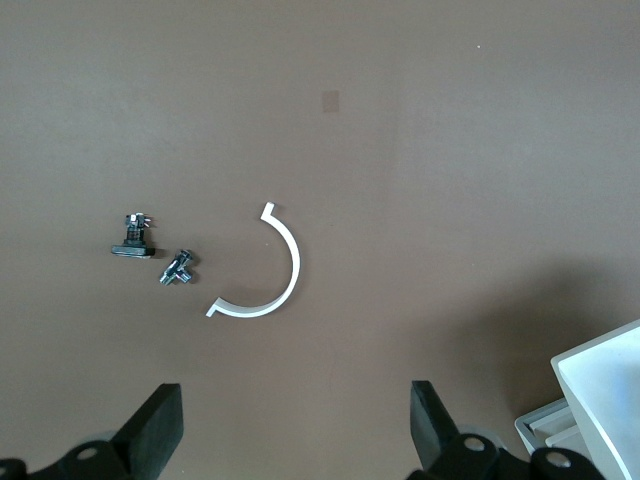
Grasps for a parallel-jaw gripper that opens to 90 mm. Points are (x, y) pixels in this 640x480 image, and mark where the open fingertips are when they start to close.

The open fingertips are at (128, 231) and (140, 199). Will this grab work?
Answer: No

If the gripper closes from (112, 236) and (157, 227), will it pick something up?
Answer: Yes

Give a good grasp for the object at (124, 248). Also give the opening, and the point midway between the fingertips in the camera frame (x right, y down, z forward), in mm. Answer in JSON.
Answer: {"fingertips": [[134, 208], [134, 261]], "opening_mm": 80, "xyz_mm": [-280, -14, 572]}

